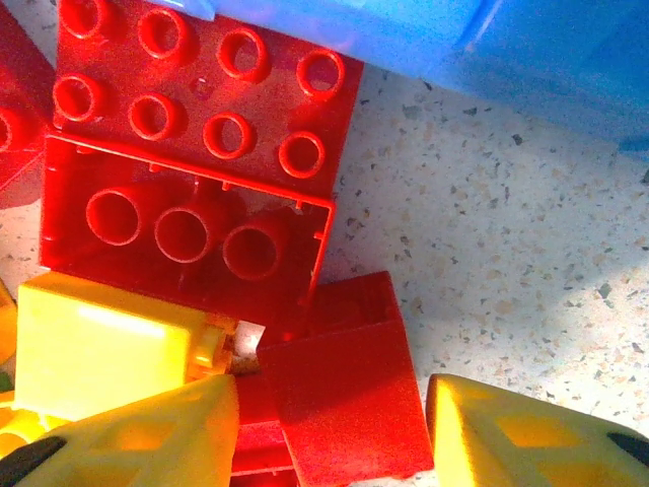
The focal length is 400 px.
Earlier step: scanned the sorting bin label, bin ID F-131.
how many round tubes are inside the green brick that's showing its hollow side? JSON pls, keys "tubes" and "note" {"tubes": 3, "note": "the brick showing its hollow side is red, not green"}
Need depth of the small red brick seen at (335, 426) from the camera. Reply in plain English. From where the picture was taken, the small red brick seen at (335, 426) is about 9 centimeters away.
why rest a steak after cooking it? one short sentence Resting helps the meat hold on to its juices when you cut it.
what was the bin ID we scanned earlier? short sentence The bin ID was F-131.
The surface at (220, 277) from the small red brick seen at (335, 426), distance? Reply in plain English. Going straight from the surface at (220, 277) to the small red brick seen at (335, 426) covers 4 centimeters.
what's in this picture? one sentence Red and yellow toy building bricks lie on a pale speckled surface, with a blue plastic object at the top and two yellow gripper fingers at the bottom.
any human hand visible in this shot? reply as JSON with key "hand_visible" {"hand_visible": "no"}
